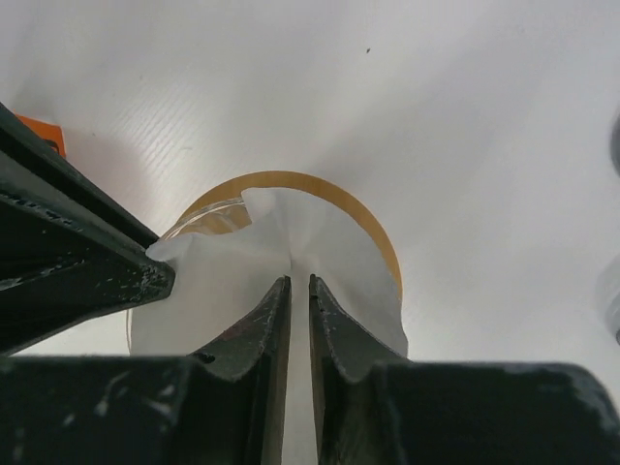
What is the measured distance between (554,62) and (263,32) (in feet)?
0.771

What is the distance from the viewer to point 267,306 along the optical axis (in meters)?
0.110

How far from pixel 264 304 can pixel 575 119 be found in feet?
1.055

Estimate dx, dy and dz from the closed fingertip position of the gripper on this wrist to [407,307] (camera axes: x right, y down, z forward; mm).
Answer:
(87, 41, 176)

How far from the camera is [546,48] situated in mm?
300

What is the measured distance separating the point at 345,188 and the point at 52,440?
295mm

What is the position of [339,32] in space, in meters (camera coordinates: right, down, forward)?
(0.024, -0.163, 0.303)

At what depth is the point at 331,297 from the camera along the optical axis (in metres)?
0.121

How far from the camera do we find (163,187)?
0.318m

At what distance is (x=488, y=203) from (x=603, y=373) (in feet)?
0.596

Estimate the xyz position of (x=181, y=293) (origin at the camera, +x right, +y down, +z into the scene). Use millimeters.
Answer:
(-45, 20, 133)

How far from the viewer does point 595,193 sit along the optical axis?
311 mm

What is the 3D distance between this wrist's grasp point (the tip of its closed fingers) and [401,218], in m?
0.189

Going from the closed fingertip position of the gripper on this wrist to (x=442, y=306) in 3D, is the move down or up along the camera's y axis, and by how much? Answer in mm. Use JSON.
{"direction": "down", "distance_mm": 40}

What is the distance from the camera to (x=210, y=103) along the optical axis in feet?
1.018

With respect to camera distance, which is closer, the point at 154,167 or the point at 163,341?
the point at 163,341

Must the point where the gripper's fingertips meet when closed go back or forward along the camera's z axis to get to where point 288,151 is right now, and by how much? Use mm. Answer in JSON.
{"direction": "forward", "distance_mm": 164}

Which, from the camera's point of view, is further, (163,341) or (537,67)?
(537,67)

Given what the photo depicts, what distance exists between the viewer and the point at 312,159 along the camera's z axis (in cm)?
31.3

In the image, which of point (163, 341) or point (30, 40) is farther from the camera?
point (30, 40)

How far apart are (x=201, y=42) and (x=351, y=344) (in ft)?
0.991

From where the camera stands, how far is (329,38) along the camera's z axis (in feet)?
0.995

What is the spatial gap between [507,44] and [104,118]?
0.334 metres

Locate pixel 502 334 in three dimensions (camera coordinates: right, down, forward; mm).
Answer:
(166, 85, 325)

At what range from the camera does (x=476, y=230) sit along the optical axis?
1.038ft
